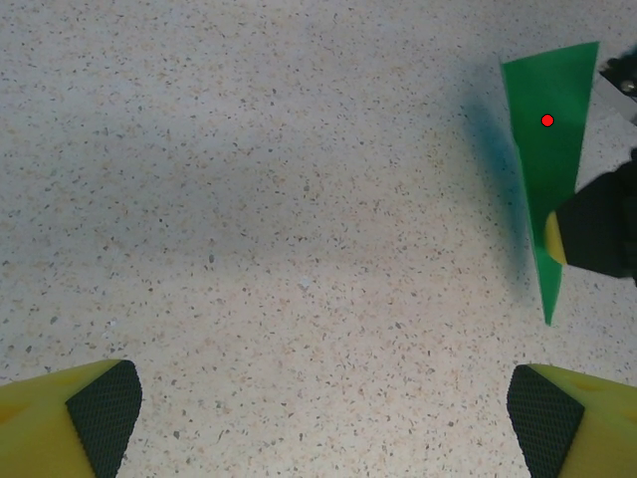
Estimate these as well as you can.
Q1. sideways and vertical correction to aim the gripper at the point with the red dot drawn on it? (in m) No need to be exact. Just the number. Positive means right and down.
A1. (0.16, -0.02)

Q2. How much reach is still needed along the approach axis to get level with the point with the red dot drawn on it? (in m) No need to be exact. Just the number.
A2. 0.22

